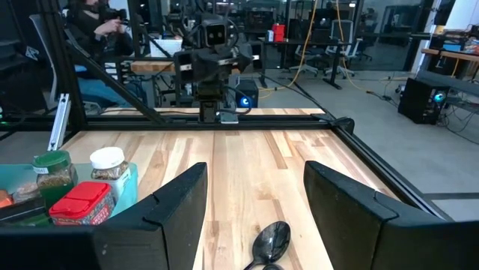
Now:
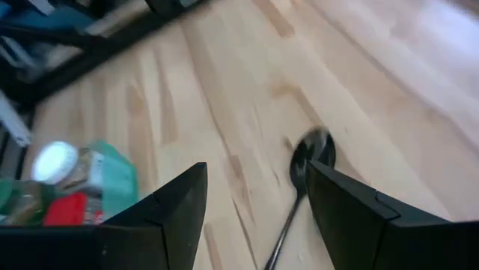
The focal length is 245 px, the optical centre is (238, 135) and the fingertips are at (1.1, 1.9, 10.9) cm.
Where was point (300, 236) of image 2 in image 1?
out of view
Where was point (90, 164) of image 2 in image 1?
[123, 172]
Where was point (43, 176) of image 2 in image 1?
[95, 160]
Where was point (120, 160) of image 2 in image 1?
[135, 185]
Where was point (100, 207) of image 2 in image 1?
[111, 207]
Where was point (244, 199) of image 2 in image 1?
[212, 251]
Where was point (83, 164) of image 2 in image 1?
[120, 169]
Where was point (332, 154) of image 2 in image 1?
[286, 242]
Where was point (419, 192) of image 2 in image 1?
out of view
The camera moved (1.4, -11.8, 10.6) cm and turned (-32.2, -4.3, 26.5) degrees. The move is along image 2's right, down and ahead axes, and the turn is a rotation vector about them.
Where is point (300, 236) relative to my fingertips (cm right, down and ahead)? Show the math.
In image 1: out of view, so can't triangulate
Depth ≈ 24.4 cm
Right of the camera ≈ 6.3 cm
Down from the camera ≈ 10.2 cm
From the fingertips = (right, down, depth) - fingertips = (6.3, 10.2, 24.4) - (1.1, 1.9, 10.9) = (5.2, 8.3, 13.5) cm
Between the fingers? no
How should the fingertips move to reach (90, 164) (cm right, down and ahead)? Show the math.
In image 1: (123, 172)
Lens distortion: small
With the camera's turn undone = (123, 172) rotated by (32.2, 4.3, -26.5) degrees = (139, 80)
Parallax in y = 80 - 164 = -84 px
Pixels from centre = 80 - 135 = -55 px
Depth = (focal length * move down - pixels from centre * move ahead) / parallax = (245 * (-11.8) - (-55) * 10.6) / (-84) = (-2891 - (-583)) / (-84) = -2308 / (-84) = 27.5 cm
Right of the camera ≈ -16.8 cm
Down from the camera ≈ 3.4 cm
From the fingertips = (right, down, depth) - fingertips = (-16.8, 3.4, 27.5) - (1.1, 1.9, 10.9) = (-17.9, 1.5, 16.6) cm
Between the fingers? no
